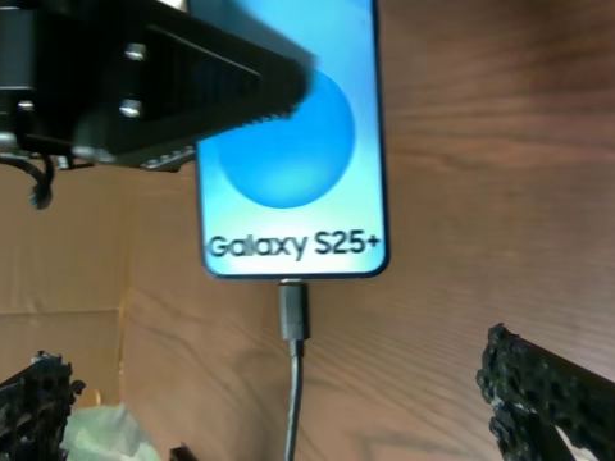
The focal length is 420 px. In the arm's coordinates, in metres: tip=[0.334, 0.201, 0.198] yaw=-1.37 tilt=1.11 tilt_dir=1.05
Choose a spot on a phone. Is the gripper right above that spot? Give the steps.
Phone: at (292, 170)
Going straight down, the gripper lands at: (605, 346)
Error right in the image ≈ -0.036 m
Error up in the image ≈ 0.069 m
Image right, in the arm's axes = (cos(yaw), sin(yaw)) = (cos(-1.37), sin(-1.37)) = (0.199, -0.980)
Image up, in the arm's axes = (-sin(yaw), cos(yaw)) = (0.980, 0.199)
Move = error right · image right + error up · image up = -0.036 · (0.199, -0.980) + 0.069 · (0.980, 0.199) = (0.060, 0.049) m
Goal = tip + move = (0.334, 0.201) + (0.060, 0.049) = (0.394, 0.250) m
Length of the move = √(0.060² + 0.049²) = 0.077 m
Lined up (within 0.02 m)? 0.077 ≥ 0.02, so no
